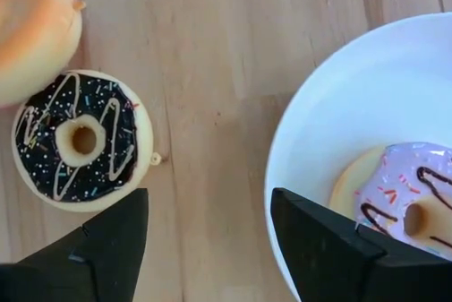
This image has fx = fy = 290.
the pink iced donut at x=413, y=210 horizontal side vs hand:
right
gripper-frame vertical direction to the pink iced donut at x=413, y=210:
down
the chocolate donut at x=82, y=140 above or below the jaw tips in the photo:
above
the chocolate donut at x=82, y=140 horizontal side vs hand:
left
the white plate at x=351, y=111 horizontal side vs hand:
right
